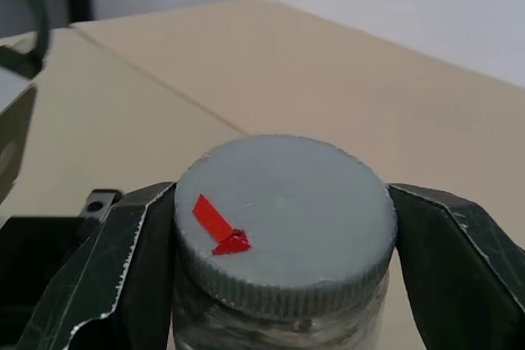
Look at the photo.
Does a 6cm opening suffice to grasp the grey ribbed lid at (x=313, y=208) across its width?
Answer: yes
